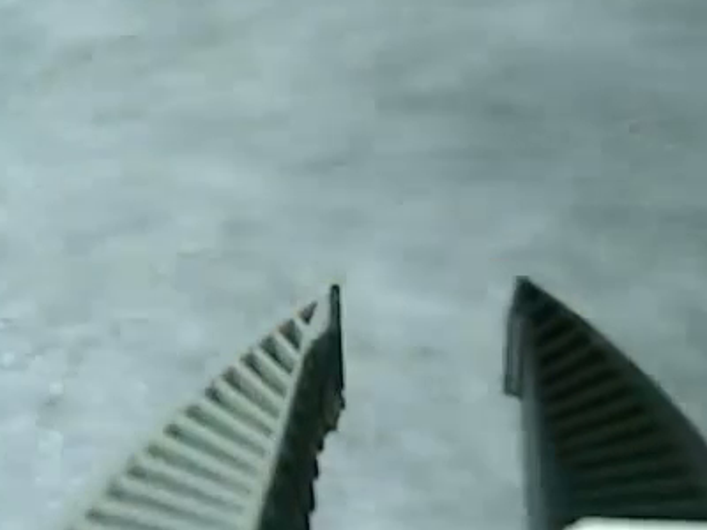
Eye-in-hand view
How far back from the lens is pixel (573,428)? 94 mm
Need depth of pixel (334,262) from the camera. 157 mm
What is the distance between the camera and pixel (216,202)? 155 mm
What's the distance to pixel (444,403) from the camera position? 167 mm
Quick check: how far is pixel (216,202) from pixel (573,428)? 86 mm
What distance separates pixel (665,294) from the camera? 162 mm
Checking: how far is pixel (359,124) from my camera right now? 150 mm
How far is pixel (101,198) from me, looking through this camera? 159 mm
